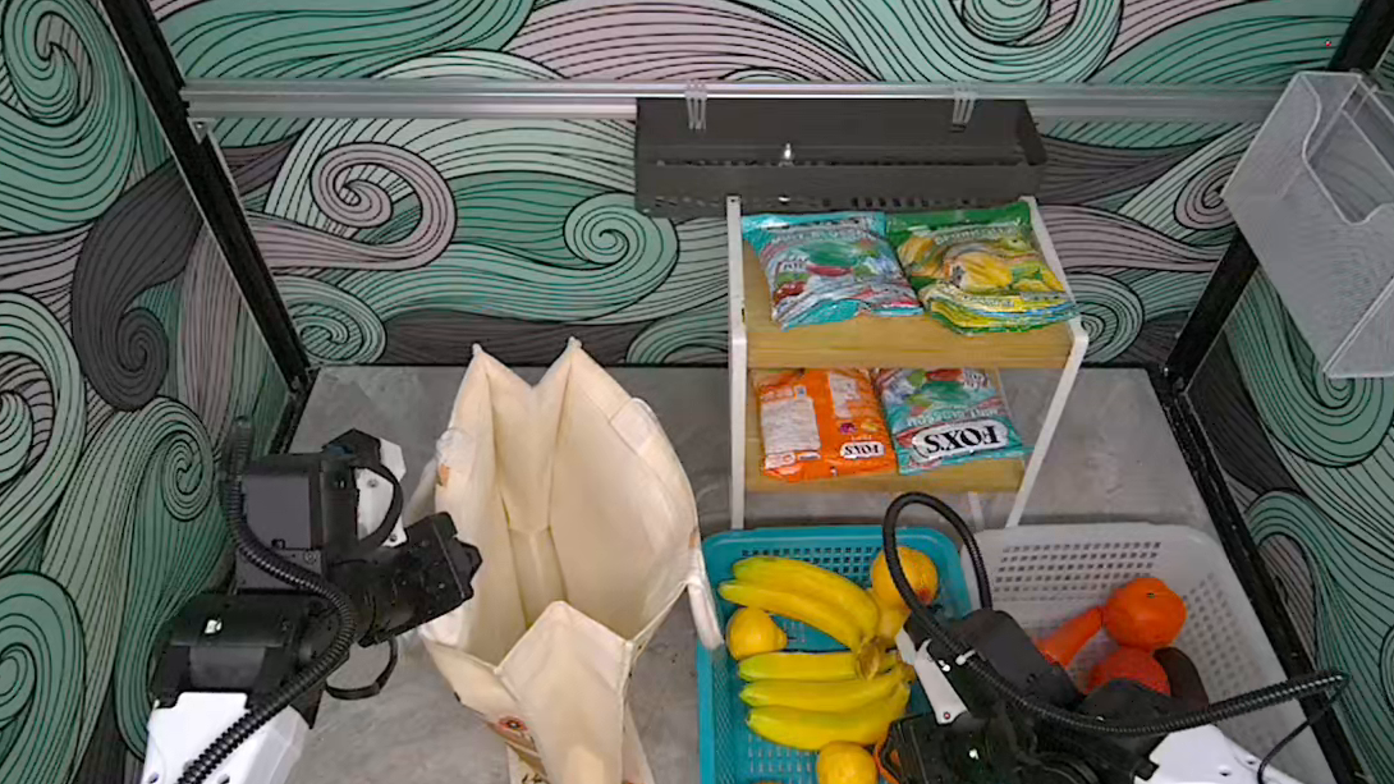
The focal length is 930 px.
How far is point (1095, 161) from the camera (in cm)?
104.0
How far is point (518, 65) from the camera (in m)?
0.948
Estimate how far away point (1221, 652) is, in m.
0.902
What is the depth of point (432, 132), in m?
1.022
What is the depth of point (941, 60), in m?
0.955
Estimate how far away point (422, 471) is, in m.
0.759
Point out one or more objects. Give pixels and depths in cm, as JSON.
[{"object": "small yellow lemon", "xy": [751, 633], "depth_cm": 93.3}, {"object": "orange candy bag", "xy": [814, 422], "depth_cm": 93.3}, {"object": "orange tomato", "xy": [1143, 614], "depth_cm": 93.3}, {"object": "blue-red candy bag", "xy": [815, 269], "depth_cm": 79.3}, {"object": "white wooden two-tier shelf", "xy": [874, 342], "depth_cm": 79.0}, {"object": "green Fox's candy bag", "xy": [939, 413], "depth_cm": 93.0}]
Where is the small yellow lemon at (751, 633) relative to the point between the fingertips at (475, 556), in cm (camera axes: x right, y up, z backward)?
23.4, -9.9, -18.1
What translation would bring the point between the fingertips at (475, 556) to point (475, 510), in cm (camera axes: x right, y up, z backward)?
-0.5, 3.6, -2.2
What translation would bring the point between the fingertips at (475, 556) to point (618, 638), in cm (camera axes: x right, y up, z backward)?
12.4, -4.8, 9.0
